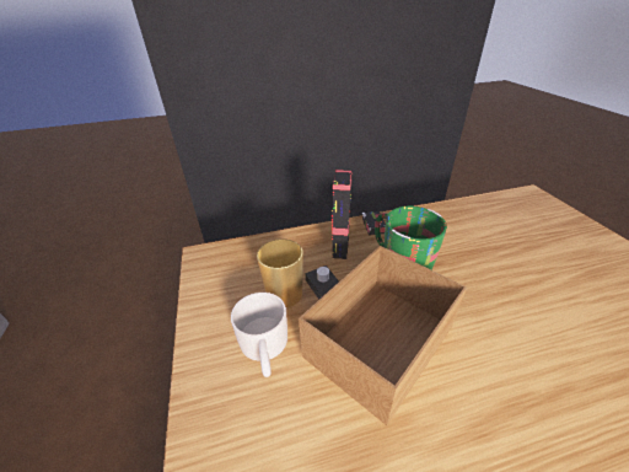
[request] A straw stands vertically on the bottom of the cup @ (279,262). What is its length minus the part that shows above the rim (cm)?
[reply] 8
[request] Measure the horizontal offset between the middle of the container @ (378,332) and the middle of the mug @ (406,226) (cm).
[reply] 16
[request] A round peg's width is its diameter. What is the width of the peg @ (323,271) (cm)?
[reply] 2
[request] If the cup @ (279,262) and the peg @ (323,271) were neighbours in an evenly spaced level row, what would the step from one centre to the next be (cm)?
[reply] 7
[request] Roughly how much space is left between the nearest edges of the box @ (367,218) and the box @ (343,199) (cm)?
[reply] 5
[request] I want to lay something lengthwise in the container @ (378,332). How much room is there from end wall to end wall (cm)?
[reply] 18
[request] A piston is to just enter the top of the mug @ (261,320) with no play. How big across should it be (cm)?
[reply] 7
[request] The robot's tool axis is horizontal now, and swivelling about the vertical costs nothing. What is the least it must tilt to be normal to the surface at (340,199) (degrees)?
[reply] 0
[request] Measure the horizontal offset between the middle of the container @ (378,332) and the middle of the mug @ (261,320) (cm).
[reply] 17
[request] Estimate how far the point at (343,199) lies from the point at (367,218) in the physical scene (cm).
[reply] 17
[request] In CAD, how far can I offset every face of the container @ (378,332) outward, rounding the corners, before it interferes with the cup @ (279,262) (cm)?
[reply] 7
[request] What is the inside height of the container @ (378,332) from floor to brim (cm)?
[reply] 8
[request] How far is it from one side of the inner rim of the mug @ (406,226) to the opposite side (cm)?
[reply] 9
